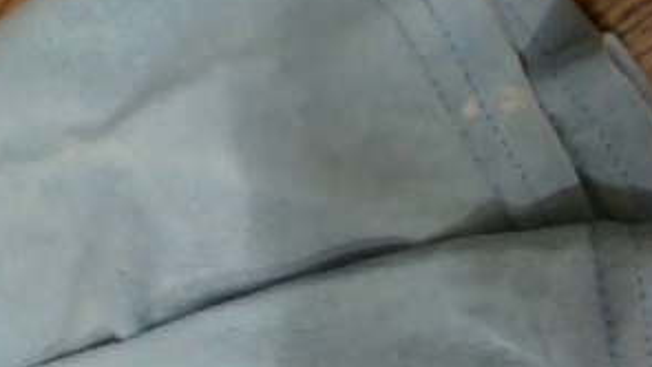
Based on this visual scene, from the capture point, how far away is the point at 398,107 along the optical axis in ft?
0.506

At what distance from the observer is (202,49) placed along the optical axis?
154 millimetres

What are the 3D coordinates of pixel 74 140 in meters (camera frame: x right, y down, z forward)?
(-0.061, -0.011, 0.167)

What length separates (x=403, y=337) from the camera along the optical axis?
0.176 meters

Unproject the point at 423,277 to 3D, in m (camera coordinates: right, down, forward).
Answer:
(0.020, 0.021, 0.166)

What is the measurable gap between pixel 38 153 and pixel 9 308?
57 mm

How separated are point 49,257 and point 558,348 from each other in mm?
125

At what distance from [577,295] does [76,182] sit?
11.5 cm

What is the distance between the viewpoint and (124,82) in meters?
0.159

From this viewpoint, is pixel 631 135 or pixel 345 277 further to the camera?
pixel 345 277

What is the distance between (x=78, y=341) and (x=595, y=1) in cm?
15.4

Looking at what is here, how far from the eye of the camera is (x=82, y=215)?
7.01 inches

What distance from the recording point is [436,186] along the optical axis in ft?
0.528

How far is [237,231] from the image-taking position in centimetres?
17.4

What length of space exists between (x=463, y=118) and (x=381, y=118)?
0.63 inches

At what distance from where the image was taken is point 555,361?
0.155 m

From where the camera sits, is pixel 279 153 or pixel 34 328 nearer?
pixel 279 153

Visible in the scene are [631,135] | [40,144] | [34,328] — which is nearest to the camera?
[631,135]

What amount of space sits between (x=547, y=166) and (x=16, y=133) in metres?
0.120

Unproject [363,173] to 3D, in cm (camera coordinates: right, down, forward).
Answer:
(0.7, -0.2, 16.2)

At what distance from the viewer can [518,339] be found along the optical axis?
162 mm

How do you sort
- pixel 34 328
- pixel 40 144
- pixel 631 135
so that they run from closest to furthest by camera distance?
pixel 631 135
pixel 40 144
pixel 34 328

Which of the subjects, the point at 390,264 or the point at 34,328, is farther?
the point at 34,328
